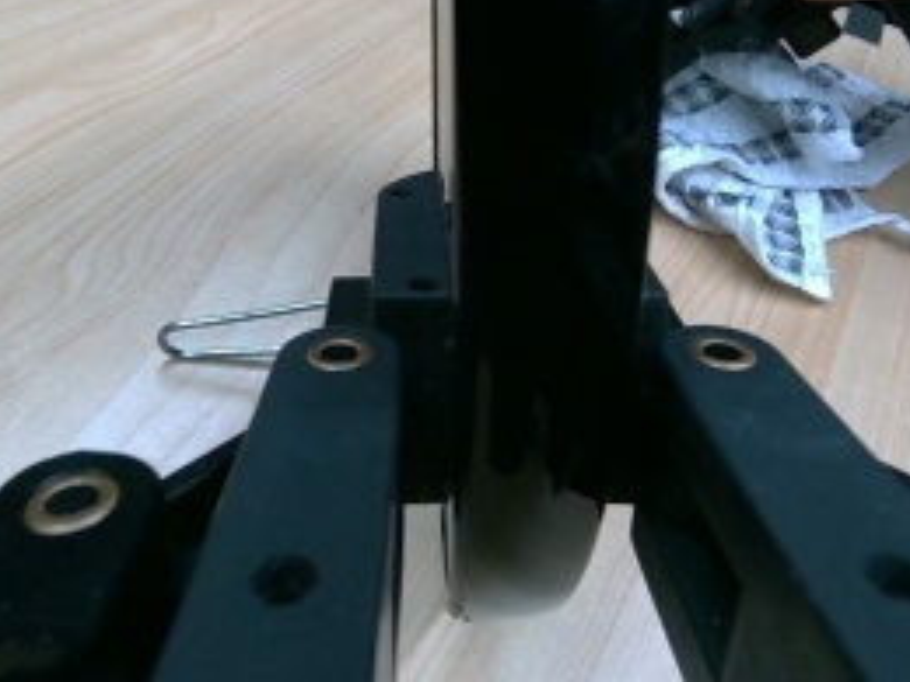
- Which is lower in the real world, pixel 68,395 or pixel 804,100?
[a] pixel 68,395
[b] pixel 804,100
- a
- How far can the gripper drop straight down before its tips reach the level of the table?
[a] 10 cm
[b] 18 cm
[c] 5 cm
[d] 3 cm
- a
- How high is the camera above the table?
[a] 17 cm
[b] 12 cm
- a
